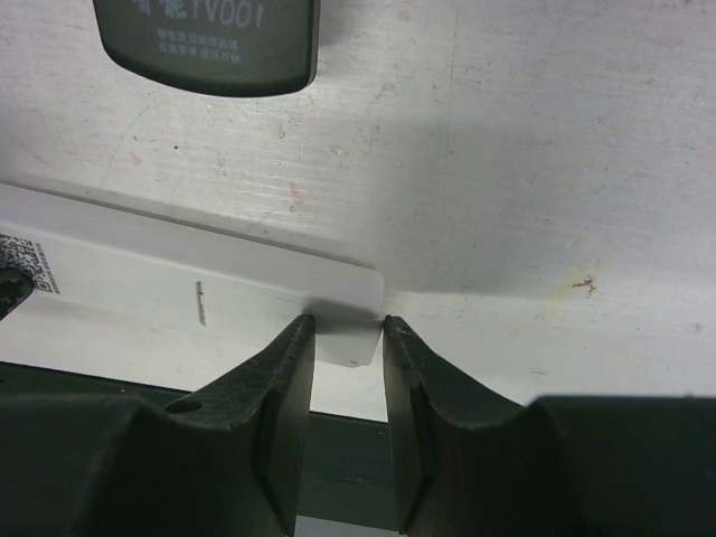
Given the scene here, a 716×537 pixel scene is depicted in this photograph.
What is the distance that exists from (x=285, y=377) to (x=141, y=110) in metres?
0.095

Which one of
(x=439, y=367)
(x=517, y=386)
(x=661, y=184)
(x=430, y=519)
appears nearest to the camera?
(x=430, y=519)

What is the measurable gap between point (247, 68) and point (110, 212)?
0.085 m

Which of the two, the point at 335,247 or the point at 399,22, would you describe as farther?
the point at 335,247

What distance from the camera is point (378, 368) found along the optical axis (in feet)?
0.640

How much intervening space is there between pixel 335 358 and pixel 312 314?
24 millimetres

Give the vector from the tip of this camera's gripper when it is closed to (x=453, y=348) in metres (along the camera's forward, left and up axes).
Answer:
(0.030, -0.043, -0.014)

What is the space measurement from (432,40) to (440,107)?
17 millimetres

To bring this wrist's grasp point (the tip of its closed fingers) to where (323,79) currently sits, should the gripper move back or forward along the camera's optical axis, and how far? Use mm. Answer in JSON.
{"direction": "back", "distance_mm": 31}

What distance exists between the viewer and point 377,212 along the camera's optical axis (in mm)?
142

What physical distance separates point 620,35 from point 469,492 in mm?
107

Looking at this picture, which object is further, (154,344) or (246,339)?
(154,344)

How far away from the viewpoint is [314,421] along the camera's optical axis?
0.230 m

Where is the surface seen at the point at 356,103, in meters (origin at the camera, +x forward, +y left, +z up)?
(0.121, 0.000, 0.045)

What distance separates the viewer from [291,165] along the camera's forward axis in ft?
0.445

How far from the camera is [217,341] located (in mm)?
198

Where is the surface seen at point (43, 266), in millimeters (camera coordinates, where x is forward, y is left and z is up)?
(149, 107, 0)

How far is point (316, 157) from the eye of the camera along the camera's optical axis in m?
0.133

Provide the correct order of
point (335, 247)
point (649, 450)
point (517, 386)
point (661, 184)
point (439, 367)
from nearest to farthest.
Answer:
point (649, 450)
point (439, 367)
point (661, 184)
point (335, 247)
point (517, 386)

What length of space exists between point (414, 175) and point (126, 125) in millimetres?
89

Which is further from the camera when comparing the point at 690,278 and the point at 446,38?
the point at 690,278

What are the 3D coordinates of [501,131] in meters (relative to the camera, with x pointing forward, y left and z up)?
(0.120, -0.040, 0.037)

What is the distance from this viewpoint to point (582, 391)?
0.186 m

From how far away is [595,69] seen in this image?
0.352 ft

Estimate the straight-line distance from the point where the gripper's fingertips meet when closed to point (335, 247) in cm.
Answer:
2.6

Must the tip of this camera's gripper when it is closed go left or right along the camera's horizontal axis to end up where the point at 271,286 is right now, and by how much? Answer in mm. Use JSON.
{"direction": "left", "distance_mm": 24}

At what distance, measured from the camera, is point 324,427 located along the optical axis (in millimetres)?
233
